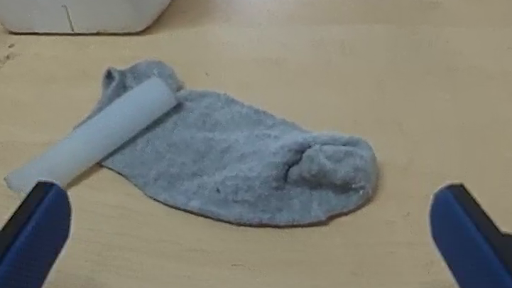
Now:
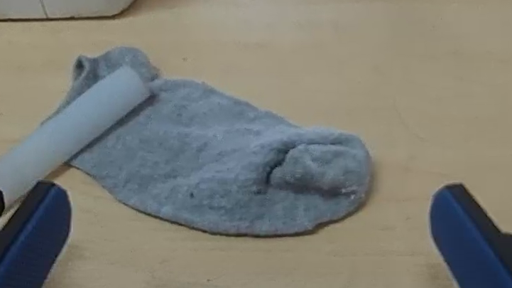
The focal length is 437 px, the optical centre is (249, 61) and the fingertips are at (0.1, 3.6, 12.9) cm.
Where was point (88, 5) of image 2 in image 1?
[114, 22]
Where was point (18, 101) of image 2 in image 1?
[47, 108]
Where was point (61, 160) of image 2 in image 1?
[93, 161]
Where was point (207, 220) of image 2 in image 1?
[232, 212]
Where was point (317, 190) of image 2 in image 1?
[329, 186]
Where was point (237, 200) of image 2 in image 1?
[259, 194]
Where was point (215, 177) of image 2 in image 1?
[238, 175]
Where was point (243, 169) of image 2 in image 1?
[264, 167]
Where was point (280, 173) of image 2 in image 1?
[297, 170]
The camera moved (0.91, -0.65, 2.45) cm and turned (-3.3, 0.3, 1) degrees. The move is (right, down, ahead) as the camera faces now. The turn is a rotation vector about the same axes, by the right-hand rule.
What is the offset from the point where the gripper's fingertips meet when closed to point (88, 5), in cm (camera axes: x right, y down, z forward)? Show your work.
In image 1: (114, 22)
Lens distortion: too large to triangulate
Depth by eye ≈ 29.5 cm
Right of the camera ≈ -11.5 cm
Down from the camera ≈ -4.0 cm
Offset = (right, down, depth) - fingertips = (-11.5, -4.0, 29.5) - (0.1, 3.6, 12.9) = (-11.6, -7.6, 16.6) cm
Would closing now pinch that exact spot? no
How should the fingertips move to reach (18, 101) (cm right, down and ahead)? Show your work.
In image 1: (47, 108)
Lens distortion: too large to triangulate
Depth by eye ≈ 24.7 cm
Right of the camera ≈ -14.6 cm
Down from the camera ≈ 2.5 cm
Offset = (right, down, depth) - fingertips = (-14.6, 2.5, 24.7) - (0.1, 3.6, 12.9) = (-14.7, -1.1, 11.8) cm
Would closing now pinch that exact spot? no
